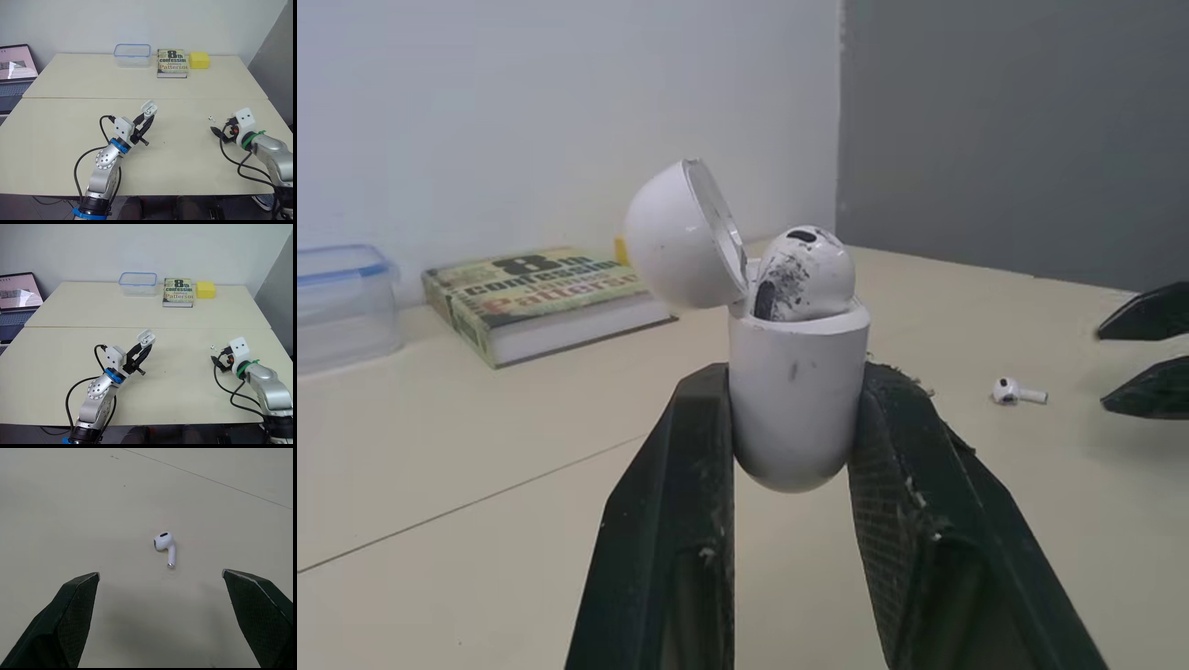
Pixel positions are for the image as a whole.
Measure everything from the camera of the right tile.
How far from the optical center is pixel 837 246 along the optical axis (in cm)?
7.7

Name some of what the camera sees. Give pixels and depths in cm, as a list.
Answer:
- white earbud case (797, 395): 7.5 cm

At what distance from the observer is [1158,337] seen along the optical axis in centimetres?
30.7

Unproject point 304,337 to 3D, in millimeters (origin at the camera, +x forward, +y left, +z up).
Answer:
(399, 327, -4)

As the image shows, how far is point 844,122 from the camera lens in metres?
0.870

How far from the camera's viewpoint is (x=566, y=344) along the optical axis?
0.441m

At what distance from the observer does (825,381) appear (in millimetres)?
75

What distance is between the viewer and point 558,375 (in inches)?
15.46

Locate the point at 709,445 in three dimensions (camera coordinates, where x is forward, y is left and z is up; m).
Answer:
(0.068, 0.005, -0.014)

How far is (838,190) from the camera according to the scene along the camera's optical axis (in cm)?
91.2

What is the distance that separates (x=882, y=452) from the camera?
0.070 metres

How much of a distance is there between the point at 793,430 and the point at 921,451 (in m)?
0.018

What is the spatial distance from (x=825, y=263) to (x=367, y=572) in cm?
24.0

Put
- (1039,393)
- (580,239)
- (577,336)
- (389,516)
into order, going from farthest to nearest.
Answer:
(580,239), (577,336), (1039,393), (389,516)

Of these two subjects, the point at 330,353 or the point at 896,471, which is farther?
the point at 330,353

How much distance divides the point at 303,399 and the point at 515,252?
0.285 meters

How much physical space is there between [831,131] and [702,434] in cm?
88.4

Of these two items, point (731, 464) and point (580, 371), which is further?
point (580, 371)
